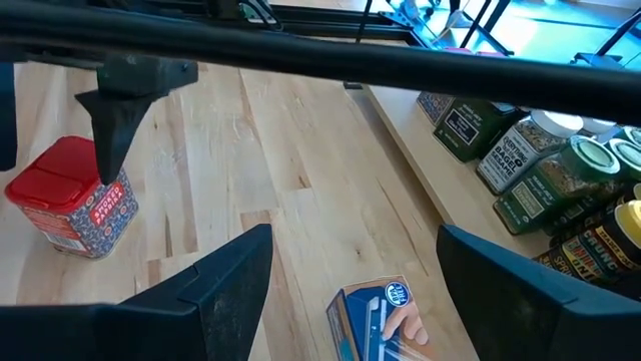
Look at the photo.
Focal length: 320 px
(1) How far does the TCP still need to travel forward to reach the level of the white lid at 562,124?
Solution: 0.203 metres
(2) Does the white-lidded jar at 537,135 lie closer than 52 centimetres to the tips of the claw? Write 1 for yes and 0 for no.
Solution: 1
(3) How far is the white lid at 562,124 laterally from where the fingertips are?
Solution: right: 0.209 metres
